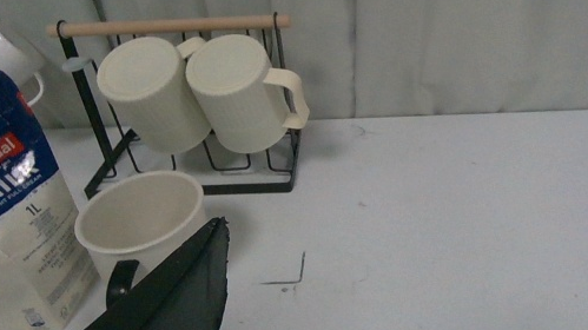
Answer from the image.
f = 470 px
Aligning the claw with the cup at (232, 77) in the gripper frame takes 4.9 inches left and 4.3 inches down.
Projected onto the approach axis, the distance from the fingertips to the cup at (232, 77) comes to 11.8 inches.
